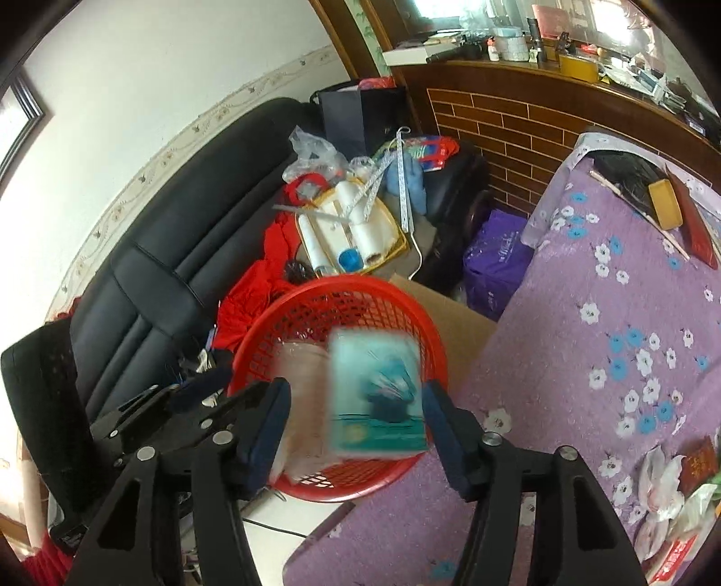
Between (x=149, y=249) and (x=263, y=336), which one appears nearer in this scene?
(x=263, y=336)

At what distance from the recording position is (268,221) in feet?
3.020

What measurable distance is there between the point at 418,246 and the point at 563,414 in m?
0.569

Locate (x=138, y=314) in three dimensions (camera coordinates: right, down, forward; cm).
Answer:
(-79.4, 1.0, 77.9)

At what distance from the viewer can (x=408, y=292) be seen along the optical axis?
1.478 feet

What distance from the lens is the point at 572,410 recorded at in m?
0.163

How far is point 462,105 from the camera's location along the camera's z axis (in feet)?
2.199

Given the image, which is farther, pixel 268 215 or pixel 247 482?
pixel 268 215

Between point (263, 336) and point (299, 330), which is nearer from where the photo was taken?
point (263, 336)

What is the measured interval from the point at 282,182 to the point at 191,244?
401 mm

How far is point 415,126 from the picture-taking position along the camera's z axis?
0.923 m

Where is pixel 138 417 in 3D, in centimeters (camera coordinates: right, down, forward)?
(-14.7, 7.1, 13.3)

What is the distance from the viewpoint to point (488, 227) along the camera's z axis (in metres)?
0.881

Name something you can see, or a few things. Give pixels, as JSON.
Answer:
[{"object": "purple flowered tablecloth", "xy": [608, 337]}, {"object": "teal snack pouch", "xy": [376, 396]}]

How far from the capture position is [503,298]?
0.811m

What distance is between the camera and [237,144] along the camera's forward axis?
810 millimetres

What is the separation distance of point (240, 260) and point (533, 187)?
3.423 feet

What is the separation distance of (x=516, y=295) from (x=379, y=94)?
884 mm
